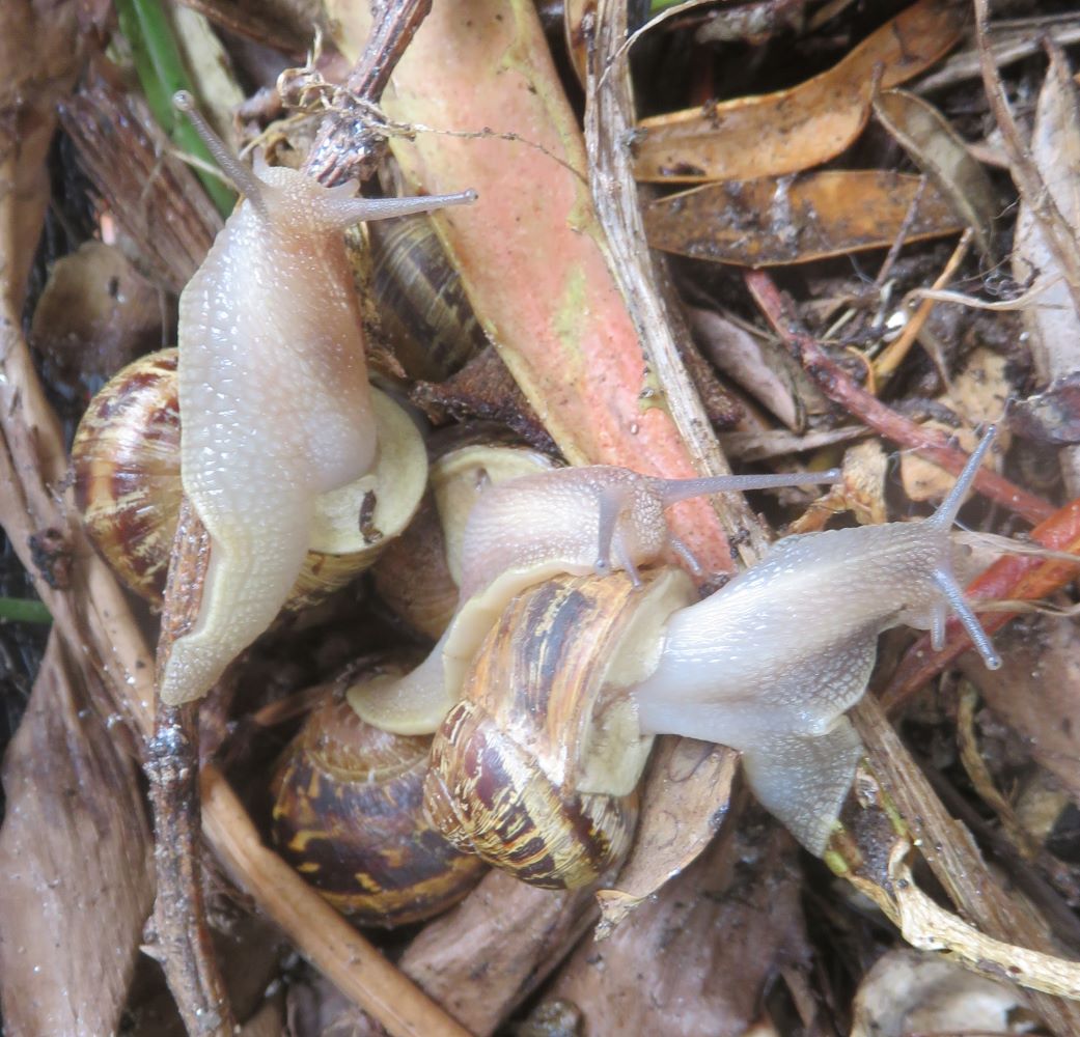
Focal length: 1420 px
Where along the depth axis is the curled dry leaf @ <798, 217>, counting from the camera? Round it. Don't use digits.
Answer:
Five inches
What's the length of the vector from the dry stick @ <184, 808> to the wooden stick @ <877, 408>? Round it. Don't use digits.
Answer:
Three inches
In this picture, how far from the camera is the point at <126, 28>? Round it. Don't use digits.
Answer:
Six inches
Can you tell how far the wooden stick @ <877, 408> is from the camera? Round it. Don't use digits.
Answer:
Five inches
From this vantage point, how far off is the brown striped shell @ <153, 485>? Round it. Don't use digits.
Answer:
Five inches
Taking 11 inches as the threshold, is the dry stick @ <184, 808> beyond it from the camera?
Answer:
No
